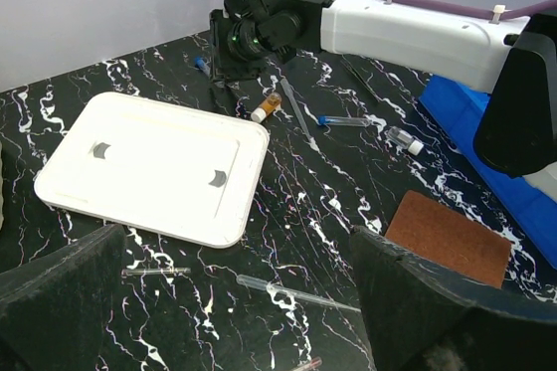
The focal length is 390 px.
<question>State the distance between the gripper fingertips and the white lid seen at (157, 166).</question>
<answer>17.1 in</answer>
